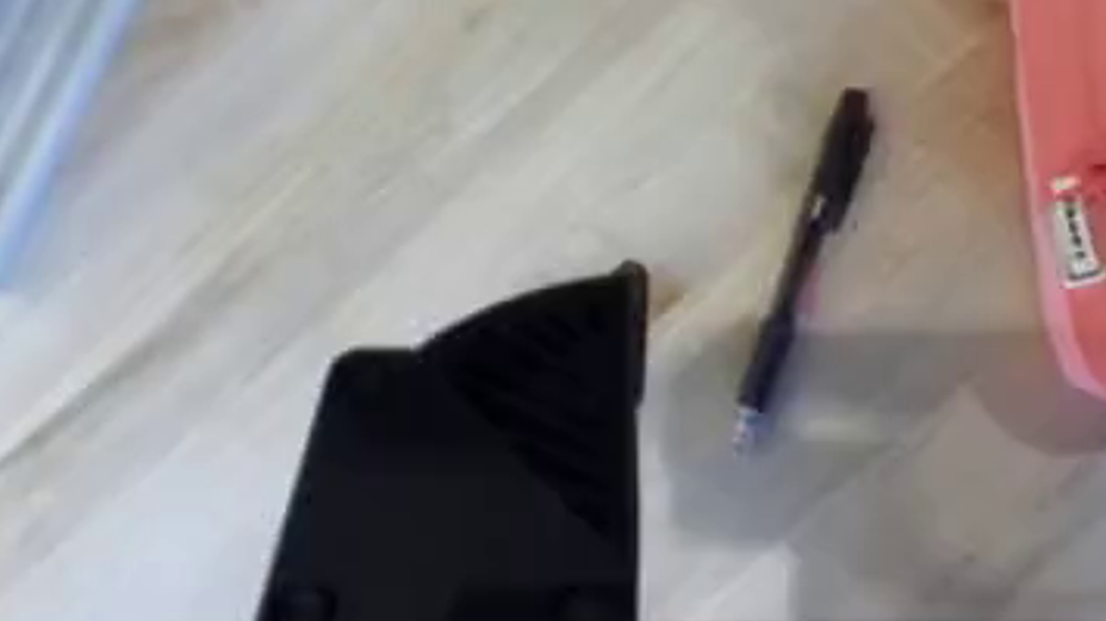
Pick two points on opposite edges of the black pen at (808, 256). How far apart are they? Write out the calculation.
Real size: about 14.2 cm
Edge pixels: (745, 447), (864, 91)
Size in pixels = sqrt((864 - 745)^2 + (447 - 91)^2) = 375 px
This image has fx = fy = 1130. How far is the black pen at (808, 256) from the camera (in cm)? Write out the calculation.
Distance = focal length * real size / size in pixels = 1130 * 14.2 / 375 = 42.8 cm
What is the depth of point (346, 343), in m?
0.457
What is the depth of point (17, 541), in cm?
46.6
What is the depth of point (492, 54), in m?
0.470
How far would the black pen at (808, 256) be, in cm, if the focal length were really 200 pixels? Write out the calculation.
Distance = focal length * real size / size in pixels = 200 * 14.2 / 375 = 7.6 cm
